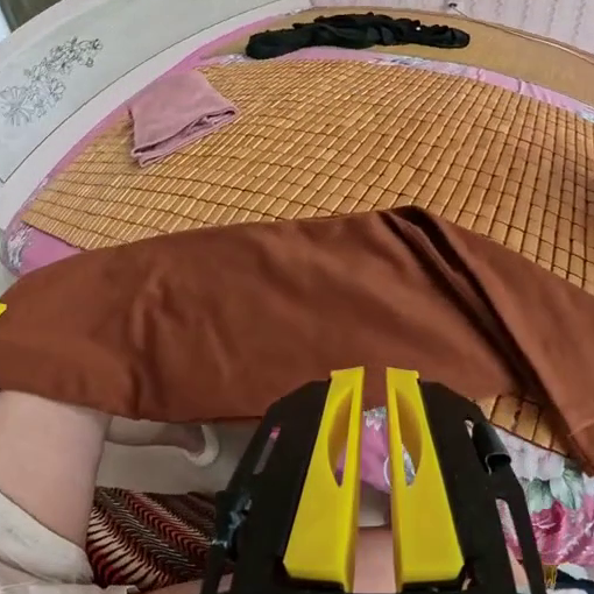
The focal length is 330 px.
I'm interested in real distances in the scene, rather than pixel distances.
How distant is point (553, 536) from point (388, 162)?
21.64 inches

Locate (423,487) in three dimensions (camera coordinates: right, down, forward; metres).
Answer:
(0.028, 0.043, 0.062)

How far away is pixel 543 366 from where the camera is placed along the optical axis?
9.61 inches

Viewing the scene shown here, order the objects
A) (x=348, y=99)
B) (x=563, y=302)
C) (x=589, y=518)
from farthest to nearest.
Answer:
(x=348, y=99) → (x=563, y=302) → (x=589, y=518)

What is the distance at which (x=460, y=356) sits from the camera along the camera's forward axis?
28.0cm

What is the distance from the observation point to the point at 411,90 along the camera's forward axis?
0.64m

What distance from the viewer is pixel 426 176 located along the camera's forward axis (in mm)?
461

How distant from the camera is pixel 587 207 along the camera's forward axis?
1.211 feet

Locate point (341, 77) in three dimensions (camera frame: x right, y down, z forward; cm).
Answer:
(7.9, -55.0, 73.0)

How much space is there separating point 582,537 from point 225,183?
676 mm

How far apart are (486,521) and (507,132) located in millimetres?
675

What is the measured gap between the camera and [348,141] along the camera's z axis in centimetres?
54.9

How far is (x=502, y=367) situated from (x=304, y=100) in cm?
67.3

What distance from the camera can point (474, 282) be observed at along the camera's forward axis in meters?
0.30

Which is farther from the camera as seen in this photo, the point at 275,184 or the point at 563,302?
the point at 275,184

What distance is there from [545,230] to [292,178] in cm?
37.8

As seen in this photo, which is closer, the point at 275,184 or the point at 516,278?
the point at 516,278

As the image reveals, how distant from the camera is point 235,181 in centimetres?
53.8

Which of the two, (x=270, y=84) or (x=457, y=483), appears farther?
(x=270, y=84)

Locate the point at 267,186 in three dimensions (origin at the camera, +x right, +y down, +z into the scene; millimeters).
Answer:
(-50, -171, 510)

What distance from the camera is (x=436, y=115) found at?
1.822 ft

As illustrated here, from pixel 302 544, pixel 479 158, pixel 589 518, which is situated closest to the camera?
pixel 302 544

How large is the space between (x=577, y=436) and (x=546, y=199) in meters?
0.36
